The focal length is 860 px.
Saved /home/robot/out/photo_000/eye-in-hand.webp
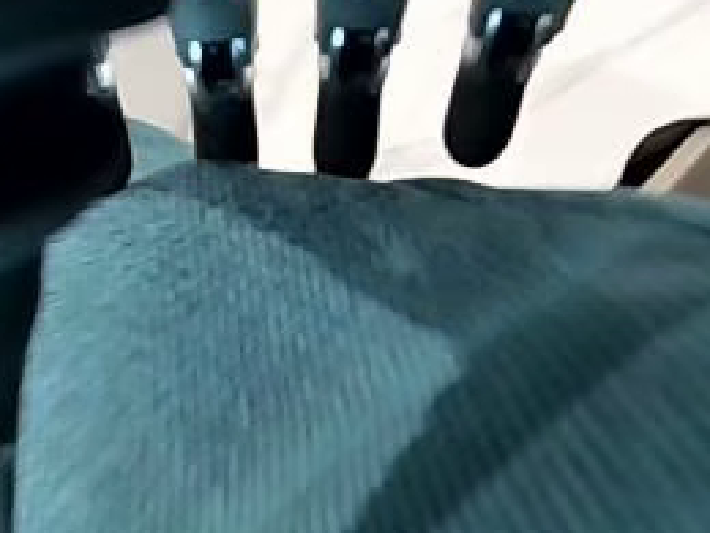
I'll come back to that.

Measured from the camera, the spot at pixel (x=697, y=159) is 520 mm away.
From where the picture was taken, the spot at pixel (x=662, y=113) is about 533 mm away.
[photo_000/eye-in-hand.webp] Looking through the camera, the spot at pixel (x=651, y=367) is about 98 mm away.
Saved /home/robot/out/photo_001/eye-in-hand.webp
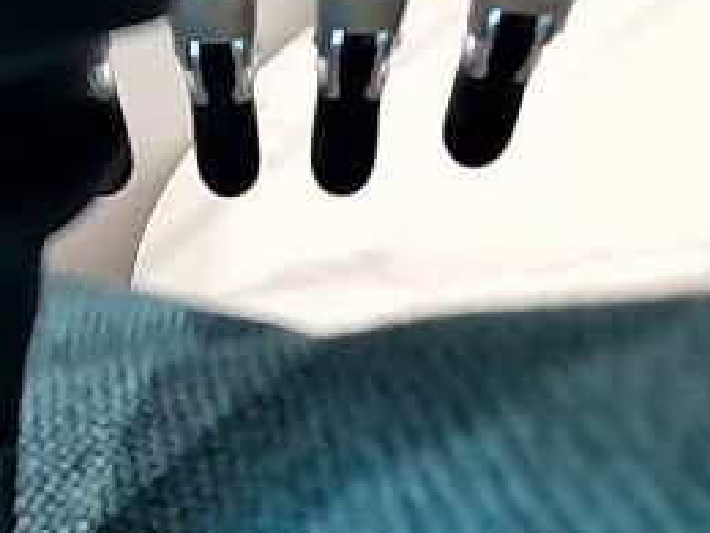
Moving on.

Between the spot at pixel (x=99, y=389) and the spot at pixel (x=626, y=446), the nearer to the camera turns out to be the spot at pixel (x=626, y=446).
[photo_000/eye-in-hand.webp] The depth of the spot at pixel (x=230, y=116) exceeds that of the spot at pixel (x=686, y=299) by 58 mm.
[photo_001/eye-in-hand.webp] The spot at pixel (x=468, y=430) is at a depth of 81 mm.
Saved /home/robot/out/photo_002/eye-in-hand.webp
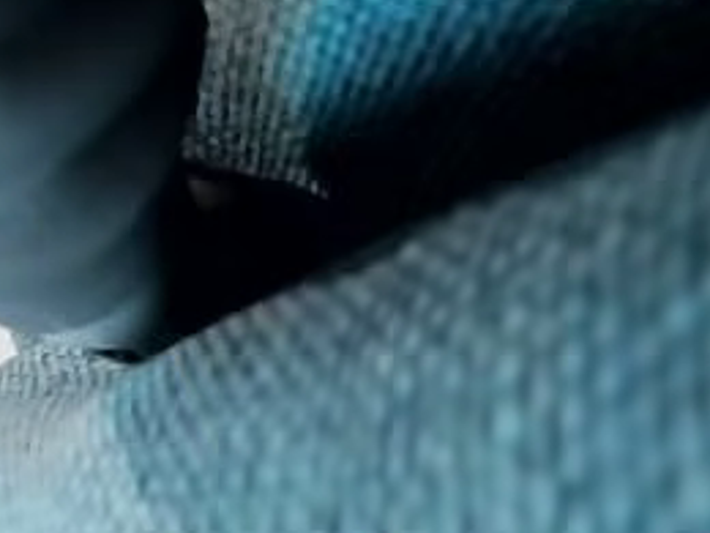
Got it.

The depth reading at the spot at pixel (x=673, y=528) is 63 mm.
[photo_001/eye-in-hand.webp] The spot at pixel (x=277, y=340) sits 97 mm from the camera.
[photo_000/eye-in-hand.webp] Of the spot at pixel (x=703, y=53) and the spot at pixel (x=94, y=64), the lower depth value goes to the spot at pixel (x=94, y=64).
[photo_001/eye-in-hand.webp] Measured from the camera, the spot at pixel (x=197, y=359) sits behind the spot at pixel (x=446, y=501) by 21 mm.
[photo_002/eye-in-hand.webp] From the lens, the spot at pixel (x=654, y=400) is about 65 mm away.
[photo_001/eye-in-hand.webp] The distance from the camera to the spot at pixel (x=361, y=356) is 90 mm.
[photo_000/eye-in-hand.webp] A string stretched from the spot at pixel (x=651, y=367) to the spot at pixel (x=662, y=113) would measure 465 mm.
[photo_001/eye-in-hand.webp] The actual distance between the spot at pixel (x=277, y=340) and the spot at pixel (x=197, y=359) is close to 10 mm.
